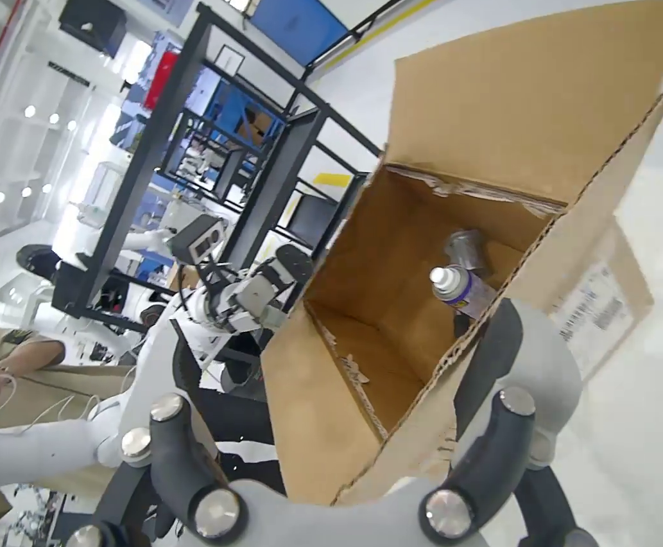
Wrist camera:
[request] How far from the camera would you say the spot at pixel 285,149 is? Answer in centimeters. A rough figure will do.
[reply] About 107cm.
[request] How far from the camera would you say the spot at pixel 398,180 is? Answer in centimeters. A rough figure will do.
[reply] About 44cm.
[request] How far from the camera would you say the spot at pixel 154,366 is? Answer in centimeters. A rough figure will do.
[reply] About 10cm.
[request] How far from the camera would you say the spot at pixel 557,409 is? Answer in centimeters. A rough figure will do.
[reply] About 7cm.
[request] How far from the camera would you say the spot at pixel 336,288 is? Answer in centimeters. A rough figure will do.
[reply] About 50cm.
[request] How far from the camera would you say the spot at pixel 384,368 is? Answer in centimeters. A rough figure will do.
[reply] About 39cm.
